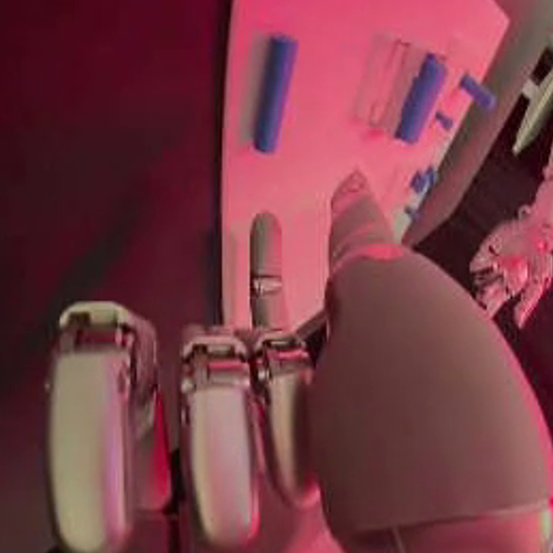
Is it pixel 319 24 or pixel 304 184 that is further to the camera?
pixel 304 184

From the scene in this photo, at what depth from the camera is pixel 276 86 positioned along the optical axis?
0.437ft

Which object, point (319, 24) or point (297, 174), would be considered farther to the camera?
point (297, 174)

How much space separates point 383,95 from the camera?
197 mm

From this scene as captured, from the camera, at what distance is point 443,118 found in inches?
10.88

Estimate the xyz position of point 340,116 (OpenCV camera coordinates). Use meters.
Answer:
(0.044, -0.094, 0.194)

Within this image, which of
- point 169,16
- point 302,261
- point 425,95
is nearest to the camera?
point 169,16

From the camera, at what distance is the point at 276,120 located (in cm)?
14.5

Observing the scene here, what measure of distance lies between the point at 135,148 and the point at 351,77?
0.14 metres

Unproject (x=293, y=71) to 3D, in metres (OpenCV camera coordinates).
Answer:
(0.007, -0.093, 0.149)

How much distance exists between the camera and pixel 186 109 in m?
0.13

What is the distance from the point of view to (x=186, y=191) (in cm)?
15.8

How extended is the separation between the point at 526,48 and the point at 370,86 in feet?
1.58

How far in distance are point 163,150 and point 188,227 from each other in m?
0.05

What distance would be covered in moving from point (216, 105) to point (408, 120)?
0.526ft

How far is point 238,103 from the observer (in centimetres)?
14.2

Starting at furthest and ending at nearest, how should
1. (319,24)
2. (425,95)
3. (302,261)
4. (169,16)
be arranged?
(302,261)
(425,95)
(319,24)
(169,16)

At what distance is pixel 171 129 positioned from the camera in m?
0.13

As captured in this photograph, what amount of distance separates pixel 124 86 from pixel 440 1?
233 mm

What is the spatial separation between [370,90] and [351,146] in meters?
0.04

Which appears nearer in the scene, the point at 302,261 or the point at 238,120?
the point at 238,120

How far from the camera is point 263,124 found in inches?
5.82

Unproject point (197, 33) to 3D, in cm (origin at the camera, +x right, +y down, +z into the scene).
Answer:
(-3.7, -8.4, 10.8)
